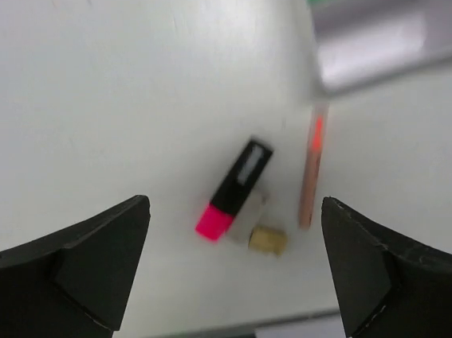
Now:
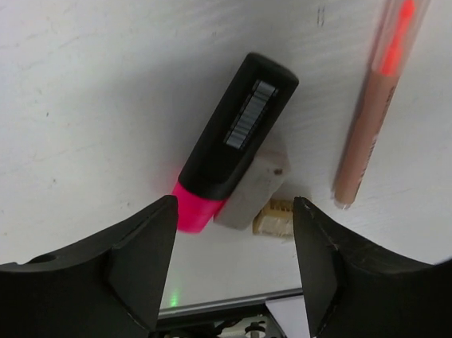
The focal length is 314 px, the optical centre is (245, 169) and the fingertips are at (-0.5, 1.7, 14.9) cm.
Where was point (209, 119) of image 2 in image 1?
[229, 168]
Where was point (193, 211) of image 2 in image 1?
[216, 223]
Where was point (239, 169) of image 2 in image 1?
[242, 197]
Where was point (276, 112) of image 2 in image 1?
[262, 166]
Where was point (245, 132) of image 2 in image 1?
[247, 174]
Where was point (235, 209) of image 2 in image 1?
[237, 227]
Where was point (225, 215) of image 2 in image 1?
[231, 231]
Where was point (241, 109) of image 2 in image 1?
[245, 159]
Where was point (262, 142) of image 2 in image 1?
[255, 183]
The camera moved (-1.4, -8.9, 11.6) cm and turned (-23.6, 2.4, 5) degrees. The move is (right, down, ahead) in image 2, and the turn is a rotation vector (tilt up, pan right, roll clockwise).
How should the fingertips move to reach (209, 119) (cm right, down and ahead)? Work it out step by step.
In image 1: (229, 168)
Lens distortion: small
Corrected for the turn = (229, 168) rotated by (23.6, -2.4, -5) degrees = (207, 33)
Shift in y = 33 − 119 = -86 px
Pixels from centre = 33 − 169 = -136 px
Depth = (focal length × move down − pixels from centre × move ahead) ÷ shift = (314 × (-8.9) − (-136) × 11.6) ÷ (-86) = (-2794.6 − (-1577.6)) ÷ (-86) = -1217 ÷ (-86) = 14.2 cm
Right of the camera = (x − centre x) × depth ÷ focal length = (209 − 245) × 14.2 ÷ 314 = -1.6 cm
Down from the camera = (y − centre y) × depth ÷ focal length = (119 − 169) × 14.2 ÷ 314 = -2.3 cm
Offset = (right, down, depth) − fingertips = (-1.6, -2.3, 14.2) − (-0.5, 1.7, 14.9) = (-1.1, -4.0, -0.7) cm
Would closing now pinch that exact spot? no
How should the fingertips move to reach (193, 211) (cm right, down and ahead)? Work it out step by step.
In image 1: (216, 223)
Lens distortion: small
Corrected for the turn = (216, 223) rotated by (23.6, -2.4, -5) degrees = (201, 95)
Shift in y = 95 − 211 = -116 px
Pixels from centre = 95 − 169 = -74 px
Depth = (focal length × move down − pixels from centre × move ahead) ÷ shift = (314 × (-8.9) − (-74) × 11.6) ÷ (-116) = (-2794.6 − (-858.4)) ÷ (-116) = -1936.2 ÷ (-116) = 16.7 cm
Right of the camera = (x − centre x) × depth ÷ focal length = (193 − 245) × 16.7 ÷ 314 = -2.8 cm
Down from the camera = (y − centre y) × depth ÷ focal length = (211 − 169) × 16.7 ÷ 314 = 2.2 cm
Offset = (right, down, depth) − fingertips = (-2.8, 2.2, 16.7) − (-0.5, 1.7, 14.9) = (-2.3, 0.5, 1.8) cm
Would closing now pinch that exact spot? maybe
